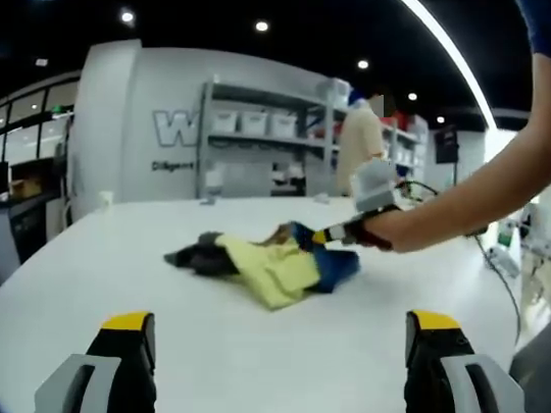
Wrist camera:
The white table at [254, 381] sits 5.6in from the camera.
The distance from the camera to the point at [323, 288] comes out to 11.6in.
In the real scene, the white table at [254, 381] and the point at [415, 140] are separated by 196.8in, point to point.
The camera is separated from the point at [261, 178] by 80.9in.
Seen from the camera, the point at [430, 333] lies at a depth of 2.6in.
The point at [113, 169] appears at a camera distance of 74.5in.
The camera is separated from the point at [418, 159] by 160.4in.
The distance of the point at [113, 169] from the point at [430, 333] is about 104.4in.
